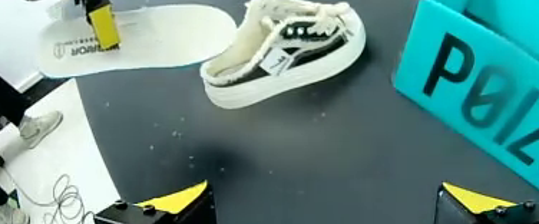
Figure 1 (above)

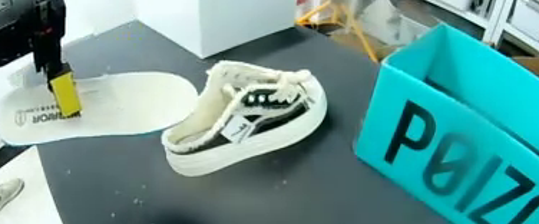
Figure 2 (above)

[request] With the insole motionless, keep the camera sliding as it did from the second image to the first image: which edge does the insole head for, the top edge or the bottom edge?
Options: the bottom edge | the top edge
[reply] the top edge
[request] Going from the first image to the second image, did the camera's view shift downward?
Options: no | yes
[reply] no
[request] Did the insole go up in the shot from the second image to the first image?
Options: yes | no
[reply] yes
